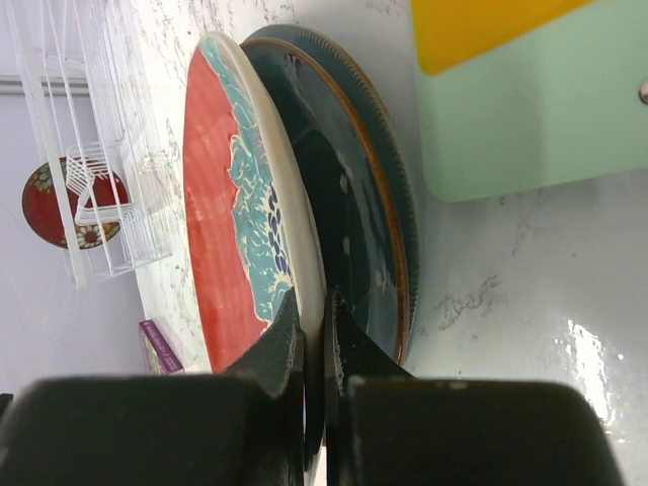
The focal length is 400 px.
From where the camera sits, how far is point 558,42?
110mm

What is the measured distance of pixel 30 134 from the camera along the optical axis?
0.766 m

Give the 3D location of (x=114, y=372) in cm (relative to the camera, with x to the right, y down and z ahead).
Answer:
(-43.9, 27.1, 83.2)

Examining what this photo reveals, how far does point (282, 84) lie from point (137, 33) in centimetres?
41.4

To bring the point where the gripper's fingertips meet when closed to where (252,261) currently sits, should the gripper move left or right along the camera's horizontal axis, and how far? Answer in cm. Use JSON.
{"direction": "left", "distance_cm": 3.6}

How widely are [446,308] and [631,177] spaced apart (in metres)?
0.085

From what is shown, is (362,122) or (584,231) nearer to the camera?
(584,231)

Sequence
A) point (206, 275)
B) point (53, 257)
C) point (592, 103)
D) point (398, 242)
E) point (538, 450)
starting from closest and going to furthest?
1. point (538, 450)
2. point (592, 103)
3. point (398, 242)
4. point (206, 275)
5. point (53, 257)

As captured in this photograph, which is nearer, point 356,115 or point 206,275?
point 356,115

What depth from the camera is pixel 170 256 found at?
1.791 feet

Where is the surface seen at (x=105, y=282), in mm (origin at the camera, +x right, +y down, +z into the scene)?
(-455, 82, 828)

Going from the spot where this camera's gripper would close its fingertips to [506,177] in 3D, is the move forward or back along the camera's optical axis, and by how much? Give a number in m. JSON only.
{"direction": "back", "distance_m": 0.022}

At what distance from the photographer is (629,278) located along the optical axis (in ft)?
0.378

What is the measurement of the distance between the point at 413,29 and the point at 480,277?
0.099 metres

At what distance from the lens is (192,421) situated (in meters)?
0.032

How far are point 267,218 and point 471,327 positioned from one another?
0.101 metres

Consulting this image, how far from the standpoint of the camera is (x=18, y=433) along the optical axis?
0.032 m

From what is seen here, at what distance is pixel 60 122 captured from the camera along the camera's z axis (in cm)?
79.3

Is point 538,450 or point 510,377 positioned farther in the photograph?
point 510,377

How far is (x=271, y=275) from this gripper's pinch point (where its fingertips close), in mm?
46

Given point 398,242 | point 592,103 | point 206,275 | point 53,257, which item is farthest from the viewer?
point 53,257

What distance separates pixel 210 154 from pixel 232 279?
0.255 ft

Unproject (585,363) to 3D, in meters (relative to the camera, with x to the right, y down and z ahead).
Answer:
(0.087, 0.040, 0.130)

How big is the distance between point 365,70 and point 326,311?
0.404ft

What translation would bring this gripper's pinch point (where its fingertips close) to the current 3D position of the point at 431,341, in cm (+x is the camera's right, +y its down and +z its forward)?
(5.3, 2.5, 3.5)

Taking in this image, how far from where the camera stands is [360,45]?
18.3cm

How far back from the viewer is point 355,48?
0.613 ft
